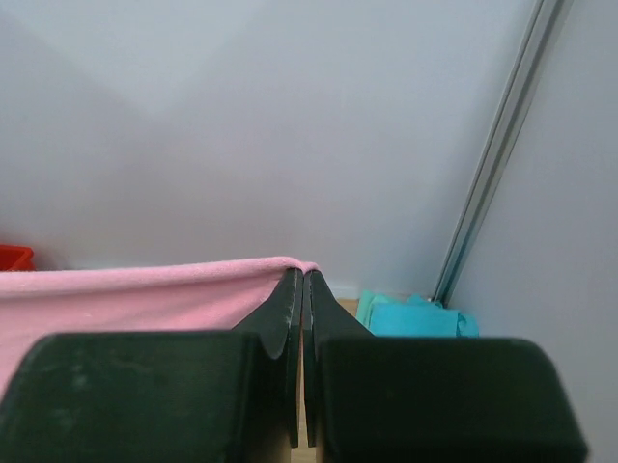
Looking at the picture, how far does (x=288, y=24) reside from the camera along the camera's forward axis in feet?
1.702

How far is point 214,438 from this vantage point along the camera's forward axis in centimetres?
3.1

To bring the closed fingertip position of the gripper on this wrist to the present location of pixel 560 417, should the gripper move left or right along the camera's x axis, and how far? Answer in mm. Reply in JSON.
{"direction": "right", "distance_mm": 23}

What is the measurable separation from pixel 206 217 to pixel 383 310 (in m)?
0.400

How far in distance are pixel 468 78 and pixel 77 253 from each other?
894 millimetres

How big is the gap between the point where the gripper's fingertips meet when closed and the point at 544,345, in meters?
0.418

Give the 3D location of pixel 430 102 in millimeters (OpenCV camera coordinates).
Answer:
(180, -193, 566)

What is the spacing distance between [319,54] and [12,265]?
851 millimetres

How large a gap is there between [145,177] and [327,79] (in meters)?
0.395

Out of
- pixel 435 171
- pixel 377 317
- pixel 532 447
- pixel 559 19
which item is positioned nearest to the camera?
pixel 532 447

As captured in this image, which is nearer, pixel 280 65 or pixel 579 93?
pixel 579 93

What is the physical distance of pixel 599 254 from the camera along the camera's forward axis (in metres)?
0.357

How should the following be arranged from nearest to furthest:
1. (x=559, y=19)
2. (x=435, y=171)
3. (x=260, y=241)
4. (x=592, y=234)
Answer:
(x=592, y=234), (x=559, y=19), (x=435, y=171), (x=260, y=241)

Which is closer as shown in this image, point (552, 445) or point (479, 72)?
point (552, 445)

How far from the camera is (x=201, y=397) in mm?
31

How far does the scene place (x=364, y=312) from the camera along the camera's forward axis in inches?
31.25

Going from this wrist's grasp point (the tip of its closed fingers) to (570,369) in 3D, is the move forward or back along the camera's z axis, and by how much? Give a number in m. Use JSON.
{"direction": "forward", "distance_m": 0.237}

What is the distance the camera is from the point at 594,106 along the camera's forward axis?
0.382 metres

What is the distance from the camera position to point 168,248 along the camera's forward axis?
840mm

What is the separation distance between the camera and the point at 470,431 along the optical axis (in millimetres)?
30

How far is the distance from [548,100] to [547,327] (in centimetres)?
27.8

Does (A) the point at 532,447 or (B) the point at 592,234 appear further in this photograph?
(B) the point at 592,234

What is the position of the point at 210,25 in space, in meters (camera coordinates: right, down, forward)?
(-0.142, -0.291, 0.530)

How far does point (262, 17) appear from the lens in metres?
0.516

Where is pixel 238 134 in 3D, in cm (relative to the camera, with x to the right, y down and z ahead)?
(-12.2, -16.3, 63.6)

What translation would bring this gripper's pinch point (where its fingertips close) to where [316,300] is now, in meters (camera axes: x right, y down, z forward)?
(0.004, 0.001, -0.044)

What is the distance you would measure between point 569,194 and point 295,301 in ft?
1.394
